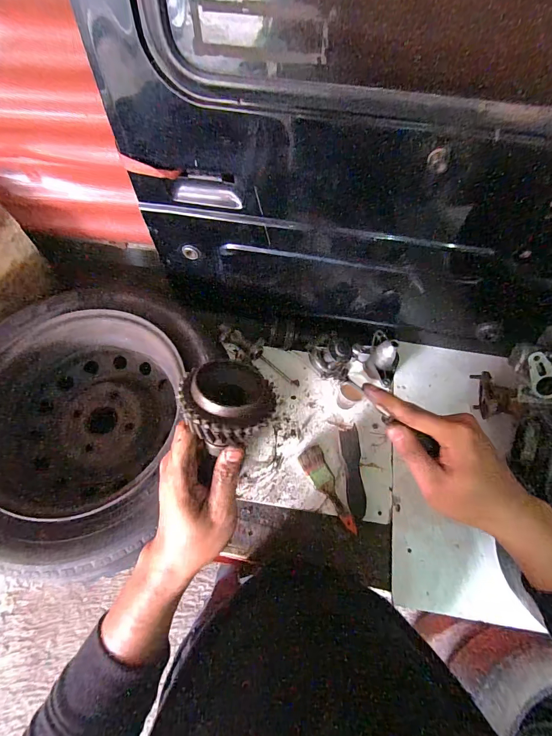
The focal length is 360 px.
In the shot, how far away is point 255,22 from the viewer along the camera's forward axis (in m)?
0.438

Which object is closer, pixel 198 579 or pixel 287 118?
pixel 287 118

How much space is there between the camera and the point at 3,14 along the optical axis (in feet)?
1.583

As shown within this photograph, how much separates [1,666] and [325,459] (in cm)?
123.3

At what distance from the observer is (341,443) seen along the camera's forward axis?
770 millimetres

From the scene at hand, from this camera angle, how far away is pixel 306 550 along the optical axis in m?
0.707

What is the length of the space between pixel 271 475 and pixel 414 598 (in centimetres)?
34.2

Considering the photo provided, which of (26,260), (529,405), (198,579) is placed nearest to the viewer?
(529,405)

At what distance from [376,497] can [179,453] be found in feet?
1.878

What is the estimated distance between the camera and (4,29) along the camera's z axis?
496 millimetres

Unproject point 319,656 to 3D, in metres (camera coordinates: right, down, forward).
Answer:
(0.077, 0.511, 0.640)

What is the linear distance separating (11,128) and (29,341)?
0.377m

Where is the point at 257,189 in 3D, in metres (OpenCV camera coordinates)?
(-0.031, -0.294, 0.597)

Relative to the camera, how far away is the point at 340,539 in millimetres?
708

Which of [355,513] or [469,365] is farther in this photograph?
[469,365]

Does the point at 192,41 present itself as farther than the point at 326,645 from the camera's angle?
No

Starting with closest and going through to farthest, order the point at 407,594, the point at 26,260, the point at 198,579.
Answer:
1. the point at 407,594
2. the point at 26,260
3. the point at 198,579

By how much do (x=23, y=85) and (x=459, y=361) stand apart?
0.956 m

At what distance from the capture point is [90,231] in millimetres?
828

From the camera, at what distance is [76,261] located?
873 mm

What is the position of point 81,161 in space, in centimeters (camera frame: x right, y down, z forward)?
(-35.5, -37.8, 66.1)

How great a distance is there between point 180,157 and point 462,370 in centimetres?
71.7

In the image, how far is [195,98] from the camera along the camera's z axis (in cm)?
47.7
